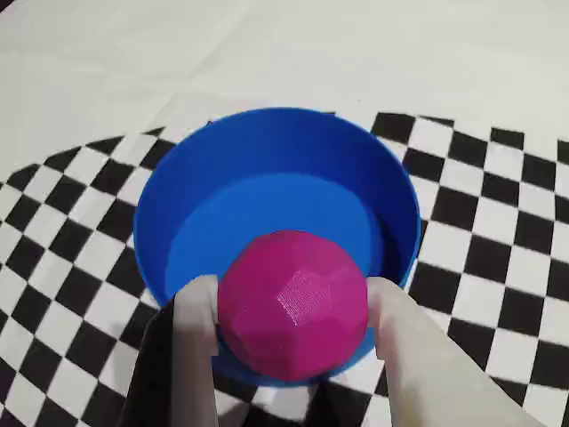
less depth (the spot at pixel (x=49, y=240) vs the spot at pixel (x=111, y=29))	The spot at pixel (x=49, y=240)
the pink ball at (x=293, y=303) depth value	10.8 centimeters
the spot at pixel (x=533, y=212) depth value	21.1 centimeters
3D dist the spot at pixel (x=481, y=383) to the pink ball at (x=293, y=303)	4.7 centimeters
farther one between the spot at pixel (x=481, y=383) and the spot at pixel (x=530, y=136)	The spot at pixel (x=530, y=136)
